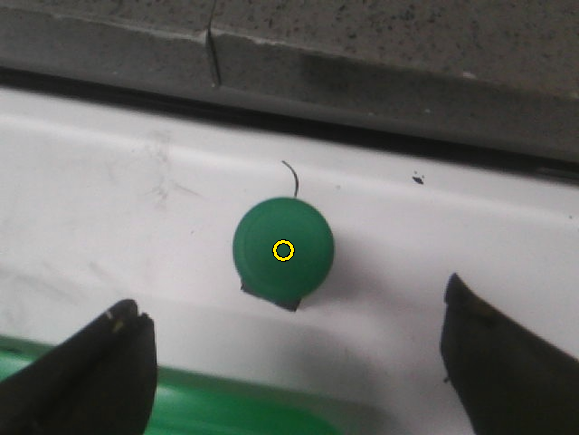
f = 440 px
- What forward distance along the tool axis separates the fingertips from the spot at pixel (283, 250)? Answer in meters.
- 0.053m
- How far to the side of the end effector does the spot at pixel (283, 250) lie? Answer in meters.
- left: 0.005m
